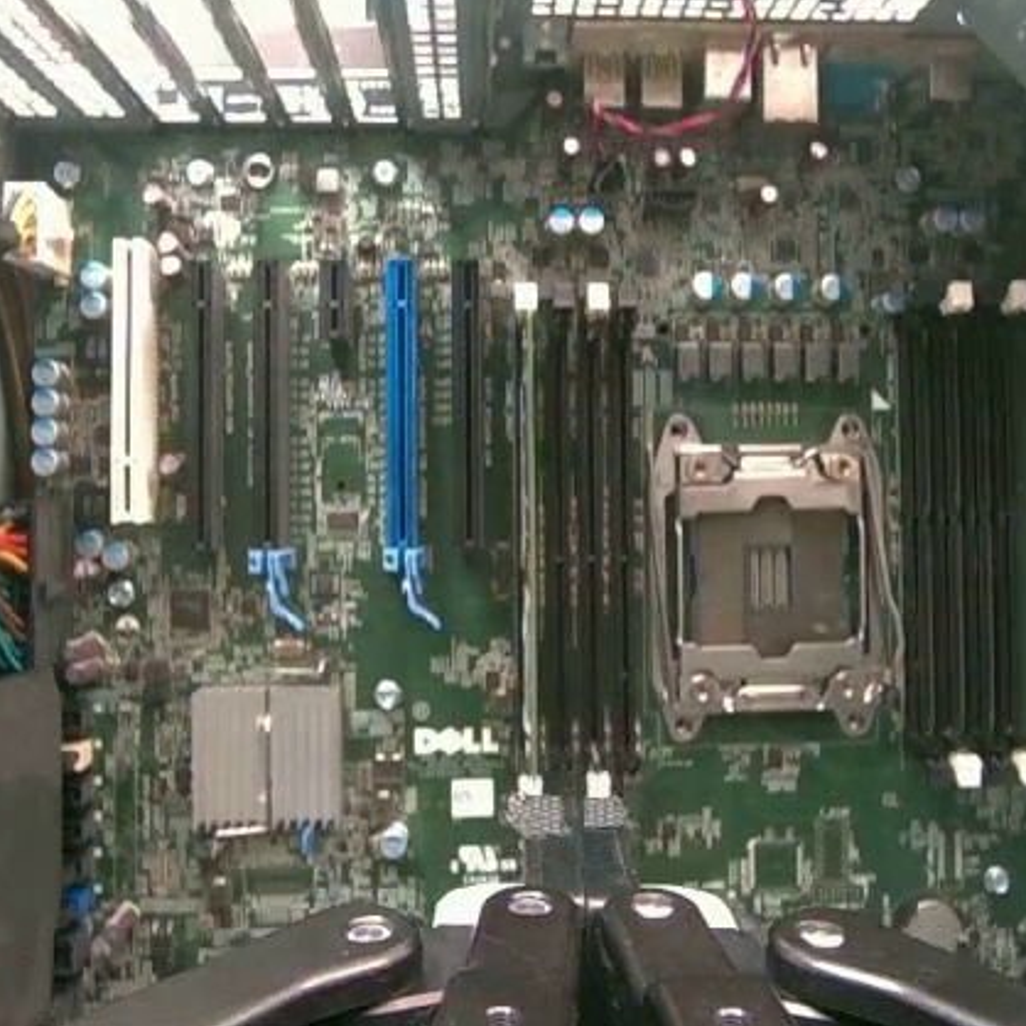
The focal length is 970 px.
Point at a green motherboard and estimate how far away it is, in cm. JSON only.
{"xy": [600, 298], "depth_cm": 29.5}
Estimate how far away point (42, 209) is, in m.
0.285
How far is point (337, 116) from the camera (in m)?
0.302
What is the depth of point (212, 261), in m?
0.301
